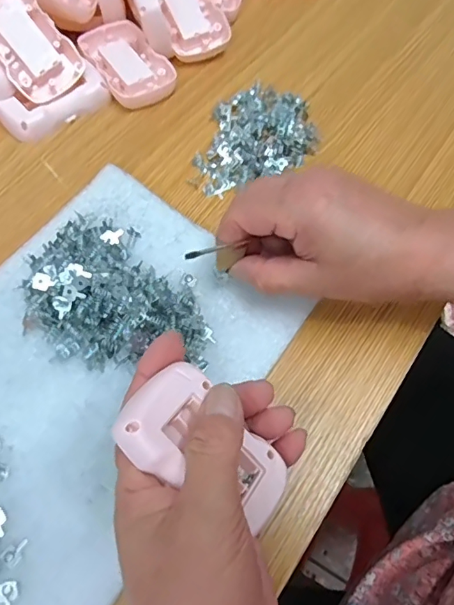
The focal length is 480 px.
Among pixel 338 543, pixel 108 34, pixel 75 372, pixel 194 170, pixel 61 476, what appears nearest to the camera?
pixel 61 476

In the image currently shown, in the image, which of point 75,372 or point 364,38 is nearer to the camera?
point 75,372

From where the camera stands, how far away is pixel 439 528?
0.329m

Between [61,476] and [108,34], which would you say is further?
[108,34]

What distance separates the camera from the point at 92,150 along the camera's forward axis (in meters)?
0.380

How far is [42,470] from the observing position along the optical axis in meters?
0.268

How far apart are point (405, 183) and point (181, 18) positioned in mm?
244

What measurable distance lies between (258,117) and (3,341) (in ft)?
0.855

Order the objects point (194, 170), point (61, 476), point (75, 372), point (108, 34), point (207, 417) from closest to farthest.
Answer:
point (207, 417) < point (61, 476) < point (75, 372) < point (194, 170) < point (108, 34)

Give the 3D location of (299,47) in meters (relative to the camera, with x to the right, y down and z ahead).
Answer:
(0.069, -0.241, 0.453)

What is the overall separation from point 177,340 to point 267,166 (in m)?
0.184

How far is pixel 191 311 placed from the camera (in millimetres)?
304

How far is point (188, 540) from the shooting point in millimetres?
179

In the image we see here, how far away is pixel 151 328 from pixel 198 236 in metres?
0.082

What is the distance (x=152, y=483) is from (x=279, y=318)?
0.139 metres

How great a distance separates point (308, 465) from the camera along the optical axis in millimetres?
280

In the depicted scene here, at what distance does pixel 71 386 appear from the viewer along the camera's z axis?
290mm

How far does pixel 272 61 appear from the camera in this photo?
44.3cm

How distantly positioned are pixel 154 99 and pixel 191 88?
0.036 metres

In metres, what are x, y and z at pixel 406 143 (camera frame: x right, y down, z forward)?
(0.155, -0.137, 0.406)

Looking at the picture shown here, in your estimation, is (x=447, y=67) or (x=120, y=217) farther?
(x=447, y=67)

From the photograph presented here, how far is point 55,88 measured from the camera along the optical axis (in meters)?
0.387

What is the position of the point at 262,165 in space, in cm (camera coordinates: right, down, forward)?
(2.8, -10.6, 37.1)
